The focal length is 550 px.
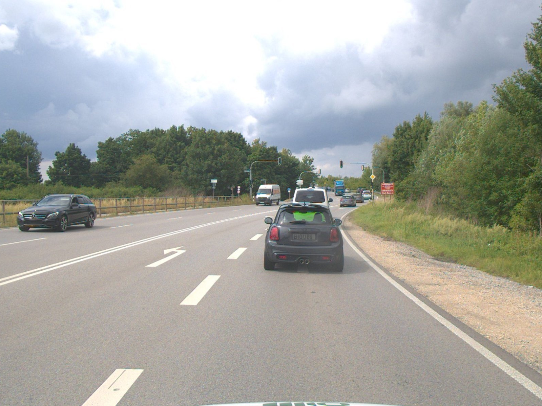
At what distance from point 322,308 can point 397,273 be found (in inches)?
192

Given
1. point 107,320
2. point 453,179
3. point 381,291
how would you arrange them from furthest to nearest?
point 453,179 > point 381,291 > point 107,320

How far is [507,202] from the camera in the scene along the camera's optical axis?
24566 mm

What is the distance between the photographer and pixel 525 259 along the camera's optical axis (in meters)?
14.1

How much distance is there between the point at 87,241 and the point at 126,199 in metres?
32.4

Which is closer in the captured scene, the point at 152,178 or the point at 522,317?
the point at 522,317

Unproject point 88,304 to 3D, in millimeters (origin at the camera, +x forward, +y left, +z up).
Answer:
(7809, 2592, -1374)

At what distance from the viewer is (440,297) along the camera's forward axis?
931cm

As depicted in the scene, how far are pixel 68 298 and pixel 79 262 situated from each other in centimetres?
468

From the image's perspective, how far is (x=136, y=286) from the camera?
935 cm

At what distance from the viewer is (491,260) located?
48.3 feet

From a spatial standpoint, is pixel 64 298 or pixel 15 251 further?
pixel 15 251

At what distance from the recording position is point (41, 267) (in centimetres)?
1163

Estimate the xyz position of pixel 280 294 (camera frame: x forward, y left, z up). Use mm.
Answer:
(8972, -161, -1425)

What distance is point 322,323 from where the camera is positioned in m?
6.88

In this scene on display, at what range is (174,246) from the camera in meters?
16.9

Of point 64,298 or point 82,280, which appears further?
point 82,280

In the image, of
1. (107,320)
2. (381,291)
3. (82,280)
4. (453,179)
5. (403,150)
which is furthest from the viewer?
(403,150)

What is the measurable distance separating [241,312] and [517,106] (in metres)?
14.0

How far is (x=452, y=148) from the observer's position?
3770 centimetres

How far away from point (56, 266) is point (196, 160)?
6790 cm

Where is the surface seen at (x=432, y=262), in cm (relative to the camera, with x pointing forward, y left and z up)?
(1474, -437, -154)

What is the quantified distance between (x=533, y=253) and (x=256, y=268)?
7.55 metres
